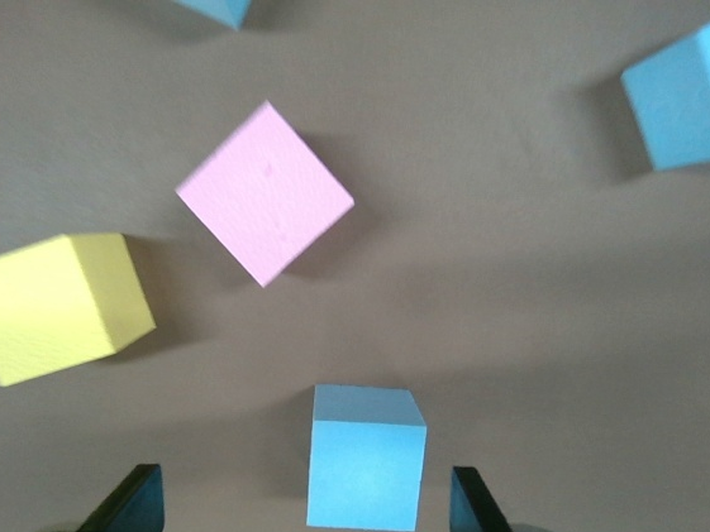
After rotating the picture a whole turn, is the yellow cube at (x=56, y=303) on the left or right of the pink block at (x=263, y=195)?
Left
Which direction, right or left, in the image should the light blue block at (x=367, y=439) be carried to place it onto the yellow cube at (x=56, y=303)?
Left
